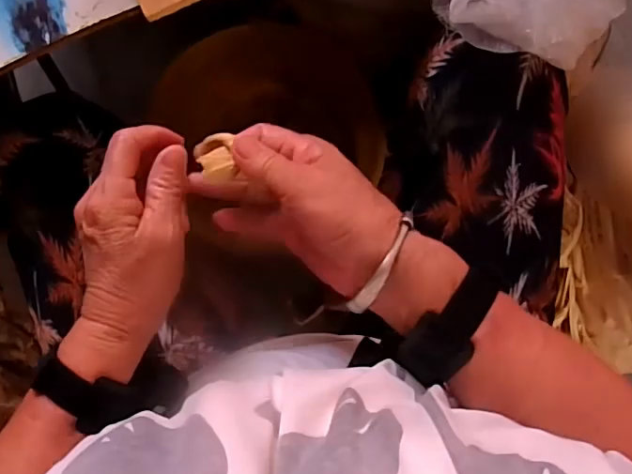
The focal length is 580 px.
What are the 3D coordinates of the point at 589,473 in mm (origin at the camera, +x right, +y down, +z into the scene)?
(115, 88, 202)

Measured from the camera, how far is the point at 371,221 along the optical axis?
0.32 metres

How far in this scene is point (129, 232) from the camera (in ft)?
1.02

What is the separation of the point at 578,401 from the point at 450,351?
0.271 feet

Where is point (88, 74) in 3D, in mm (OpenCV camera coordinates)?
(-325, -252, 793)

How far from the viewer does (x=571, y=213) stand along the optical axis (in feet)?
2.33

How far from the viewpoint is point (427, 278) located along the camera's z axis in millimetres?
313

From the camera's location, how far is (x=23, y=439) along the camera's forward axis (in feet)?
0.92

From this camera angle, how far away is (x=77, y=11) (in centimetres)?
35.7

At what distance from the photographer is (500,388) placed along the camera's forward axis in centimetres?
30.9

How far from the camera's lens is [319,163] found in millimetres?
339

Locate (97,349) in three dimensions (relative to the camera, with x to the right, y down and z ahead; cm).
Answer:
(-12.3, 6.2, 30.7)

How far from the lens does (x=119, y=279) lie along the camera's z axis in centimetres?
31.2
